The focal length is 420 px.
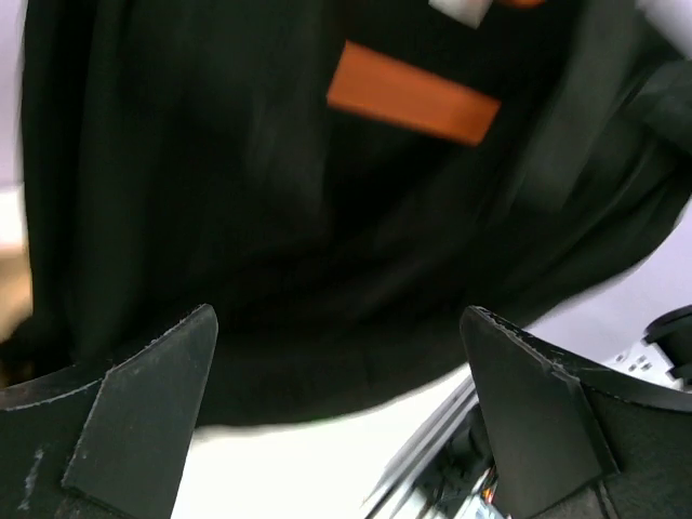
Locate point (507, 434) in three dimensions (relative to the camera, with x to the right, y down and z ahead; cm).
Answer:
(4.3, 4.6, 11.2)

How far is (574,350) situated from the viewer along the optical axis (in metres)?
0.810

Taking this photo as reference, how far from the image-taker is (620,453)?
67mm

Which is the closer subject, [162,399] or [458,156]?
[162,399]

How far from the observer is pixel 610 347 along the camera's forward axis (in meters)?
0.760

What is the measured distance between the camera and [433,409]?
71.9 centimetres

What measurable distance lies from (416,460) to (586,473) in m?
0.624

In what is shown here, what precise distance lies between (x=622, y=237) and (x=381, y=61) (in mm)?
225

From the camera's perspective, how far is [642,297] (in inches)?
27.69

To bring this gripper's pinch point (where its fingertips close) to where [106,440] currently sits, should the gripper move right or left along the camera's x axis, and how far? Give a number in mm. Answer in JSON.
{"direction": "left", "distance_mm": 44}

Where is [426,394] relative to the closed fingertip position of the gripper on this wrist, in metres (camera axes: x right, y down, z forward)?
(0.140, 0.210, 0.588)

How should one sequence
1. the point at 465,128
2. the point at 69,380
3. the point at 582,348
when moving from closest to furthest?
the point at 69,380
the point at 465,128
the point at 582,348

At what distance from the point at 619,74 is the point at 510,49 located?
0.061m

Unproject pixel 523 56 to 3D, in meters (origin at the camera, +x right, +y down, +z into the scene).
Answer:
(0.089, -0.104, 0.211)

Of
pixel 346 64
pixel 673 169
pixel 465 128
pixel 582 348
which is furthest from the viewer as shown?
pixel 582 348

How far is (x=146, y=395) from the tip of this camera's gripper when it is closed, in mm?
70

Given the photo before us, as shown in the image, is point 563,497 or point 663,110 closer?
point 563,497

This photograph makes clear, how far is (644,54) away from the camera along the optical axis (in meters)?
0.227

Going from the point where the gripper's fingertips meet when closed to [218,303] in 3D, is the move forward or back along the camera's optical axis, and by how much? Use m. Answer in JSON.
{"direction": "forward", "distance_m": 0.127}

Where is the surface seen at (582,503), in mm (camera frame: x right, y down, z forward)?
(44, 45, 78)

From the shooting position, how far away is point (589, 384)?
0.264ft

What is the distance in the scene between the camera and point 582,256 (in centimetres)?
31.0

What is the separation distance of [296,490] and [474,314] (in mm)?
495

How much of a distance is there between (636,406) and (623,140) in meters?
0.247

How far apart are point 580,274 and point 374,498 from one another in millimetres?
427

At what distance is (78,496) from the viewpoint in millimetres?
73

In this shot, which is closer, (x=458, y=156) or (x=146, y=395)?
(x=146, y=395)
